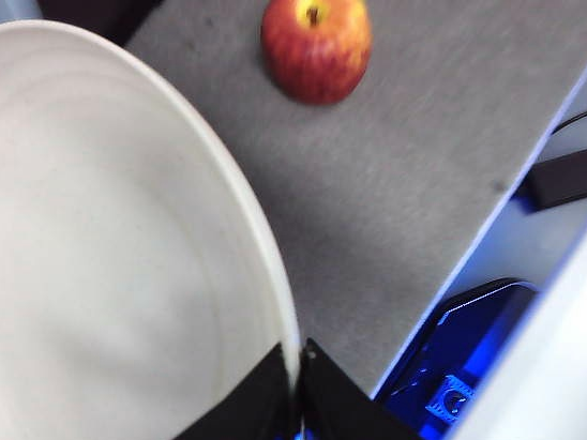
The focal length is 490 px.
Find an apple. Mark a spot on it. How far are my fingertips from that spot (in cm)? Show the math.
Where the fingertips would meet: at (295, 355), depth ≈ 13.3 cm
Apple: at (315, 40), depth ≈ 31.3 cm
Ahead = object depth − fingertip depth = 31.3 − 13.3 = 18.0 cm
Right of the fingertips ≈ 1.2 cm
Down from the fingertips ≈ -16.7 cm
Straight-line distance = √(ahead² + right² + down²) = √(18.0² + 1.2² + (-16.7)²) = 24.6 cm
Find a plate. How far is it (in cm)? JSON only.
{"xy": [118, 283], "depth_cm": 17.7}
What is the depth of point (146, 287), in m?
0.172
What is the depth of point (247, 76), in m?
0.375
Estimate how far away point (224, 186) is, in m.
0.131
